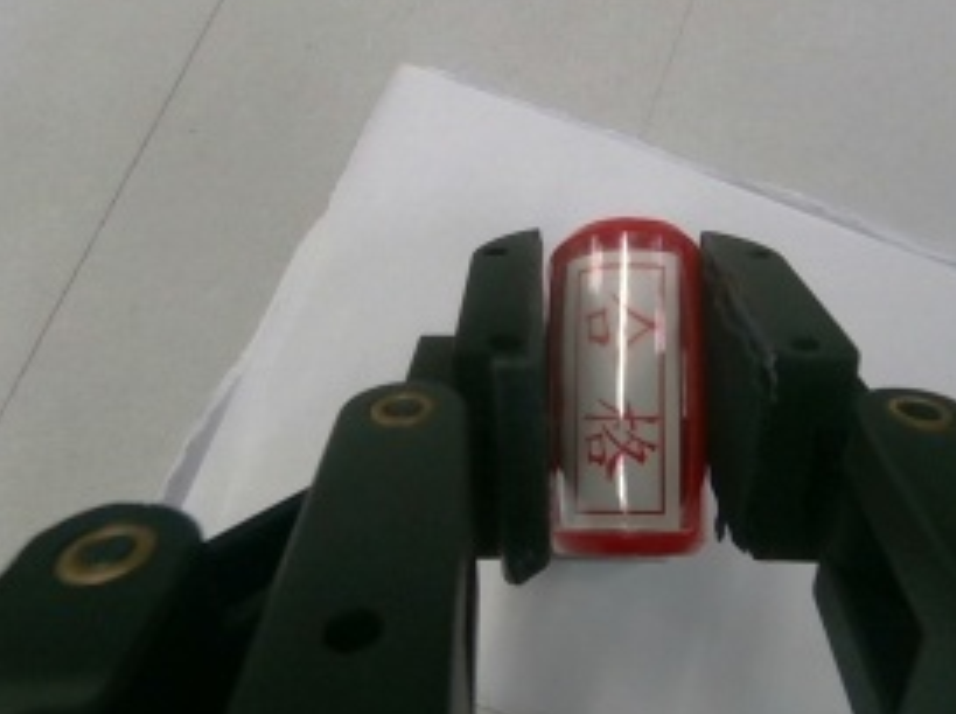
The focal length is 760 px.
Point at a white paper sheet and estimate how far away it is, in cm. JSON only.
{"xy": [653, 659], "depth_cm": 13.2}
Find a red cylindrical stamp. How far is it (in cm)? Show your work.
Location: (625, 264)
Edge pixels: (626, 218), (626, 554)
Apparent size = 554 - 218 = 336 px
Physical size ≈ 4.7 cm
Distance = focal length · physical size / apparent size = 760 · 4.7 / 336 = 10.6 cm
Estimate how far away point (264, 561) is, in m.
0.075
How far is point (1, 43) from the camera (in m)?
0.151
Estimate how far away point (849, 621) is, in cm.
7.9
